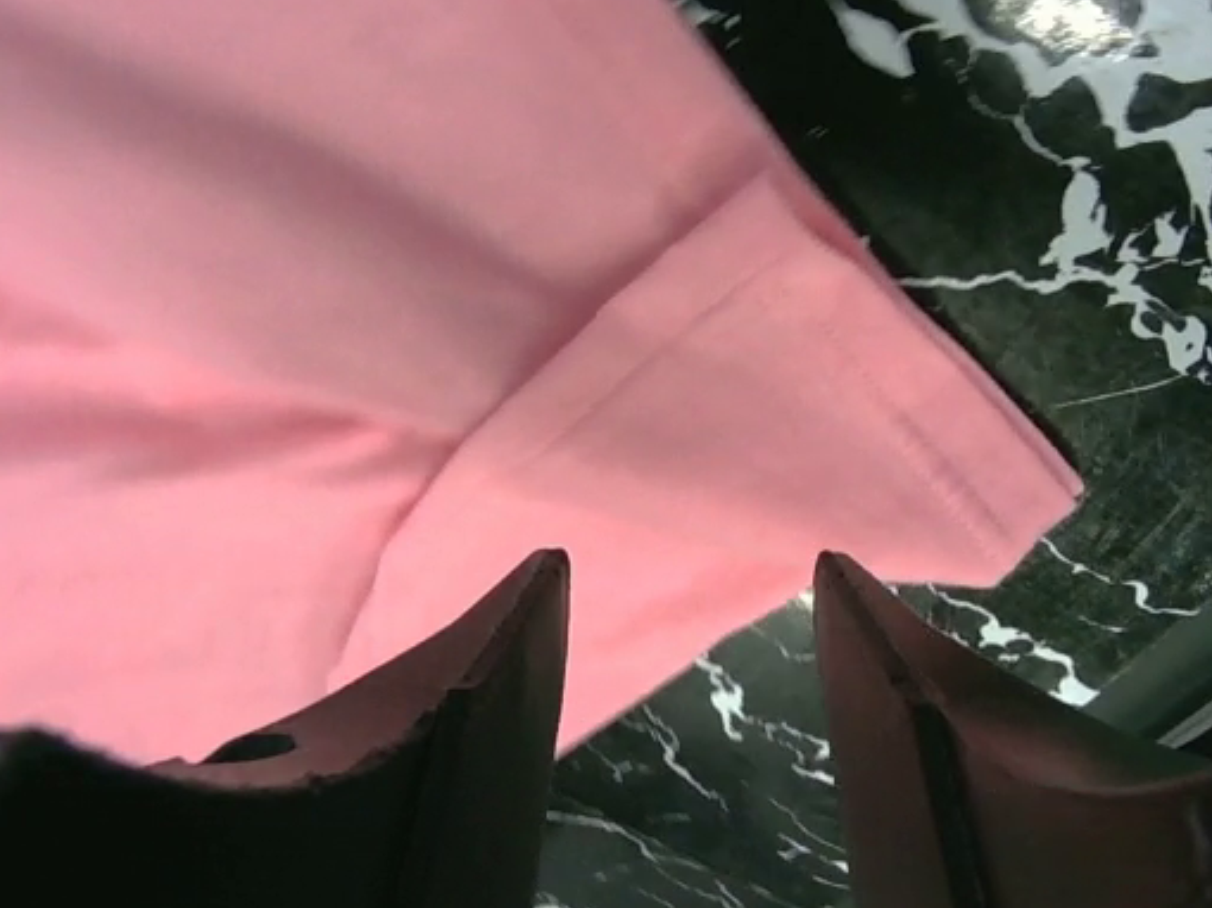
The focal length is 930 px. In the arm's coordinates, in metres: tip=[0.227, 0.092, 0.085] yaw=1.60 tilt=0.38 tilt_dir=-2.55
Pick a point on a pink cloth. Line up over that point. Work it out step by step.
Pink cloth: pixel (376, 262)
Going straight down, the gripper lands at: (758, 388)
Offset right in the picture ≈ -0.088 m
Offset up in the picture ≈ 0.023 m
Picture right, in the arm's axes = (cos(yaw), sin(yaw)) = (cos(1.60), sin(1.60)) = (-0.029, 1.000)
Picture up, in the arm's axes = (-sin(yaw), cos(yaw)) = (-1.000, -0.029)
Move = offset right · picture right + offset up · picture up = -0.088 · (-0.029, 1.000) + 0.023 · (-1.000, -0.029) = (-0.020, -0.089) m
Goal = tip + move = (0.227, 0.092) + (-0.020, -0.089) = (0.207, 0.003) m
Length of the move = √((-0.020)² + (-0.089)²) = 0.091 m
Lined up before the move (within 0.02 m)? 0.091 ≥ 0.02, so no
